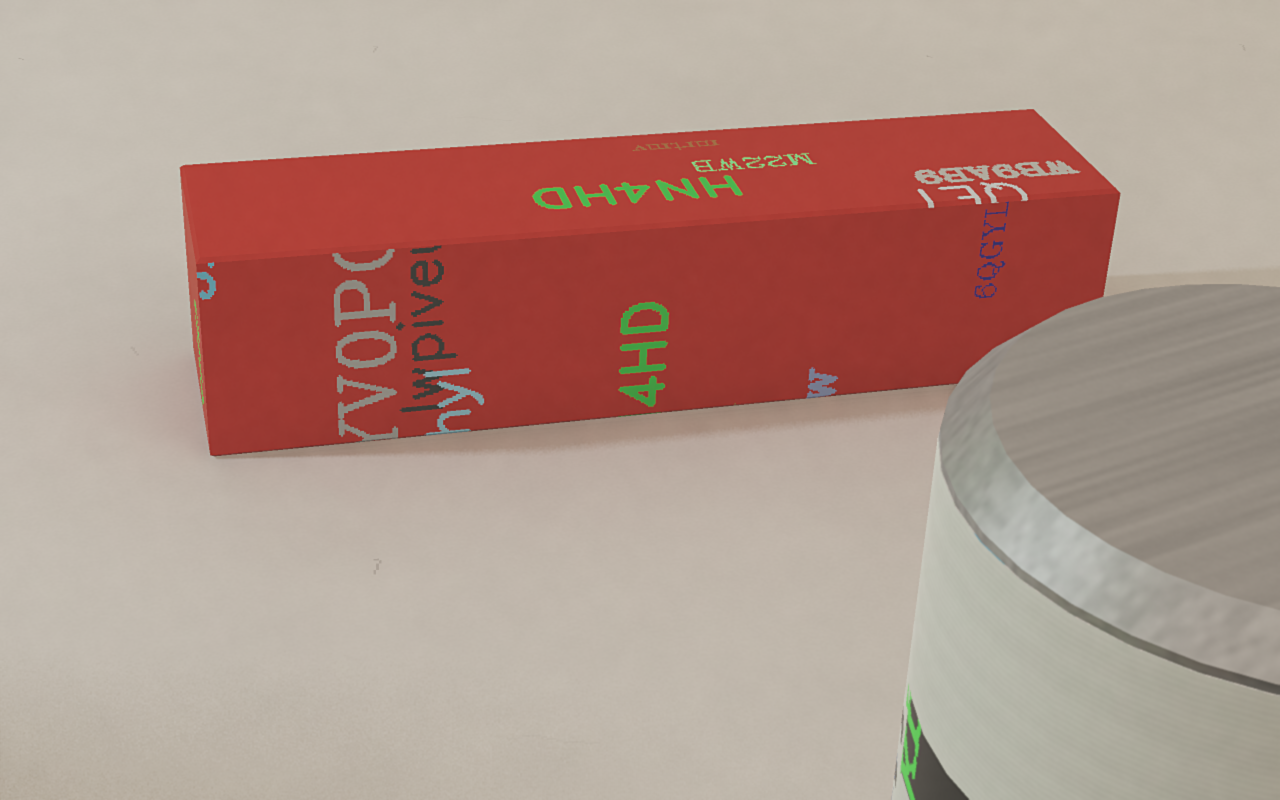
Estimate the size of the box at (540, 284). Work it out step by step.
Real span: about 18.3 cm
Edge pixels: (190, 311), (1112, 241)
Span in pixels = sqrt((1112 - 190)^2 + (311 - 241)^2) = 925 px
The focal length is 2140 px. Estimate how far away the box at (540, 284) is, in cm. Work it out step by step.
Depth = focal length * real span / span in pixels = 2140 * 18.3 / 925 = 42.3 cm
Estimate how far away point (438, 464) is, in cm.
40.7
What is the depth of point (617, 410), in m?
0.423
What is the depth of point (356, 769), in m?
0.330
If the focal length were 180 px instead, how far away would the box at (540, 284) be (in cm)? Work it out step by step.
Depth = focal length * real span / span in pixels = 180 * 18.3 / 925 = 3.6 cm
